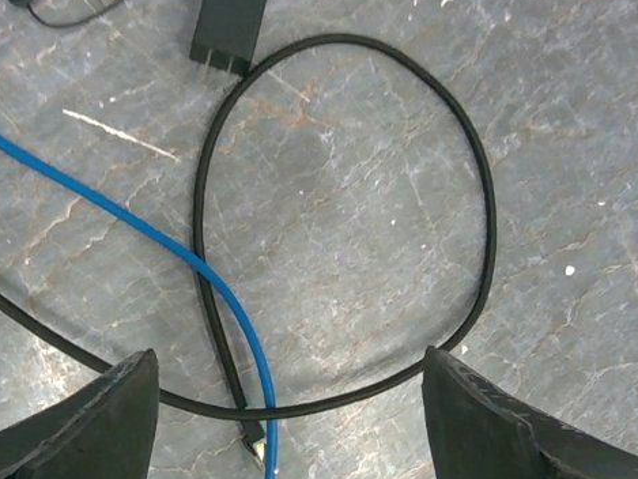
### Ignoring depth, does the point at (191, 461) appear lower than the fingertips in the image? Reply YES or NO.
YES

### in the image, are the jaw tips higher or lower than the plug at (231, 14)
lower

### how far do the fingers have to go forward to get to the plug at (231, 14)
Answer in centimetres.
24.9 cm

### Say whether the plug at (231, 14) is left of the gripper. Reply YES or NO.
YES

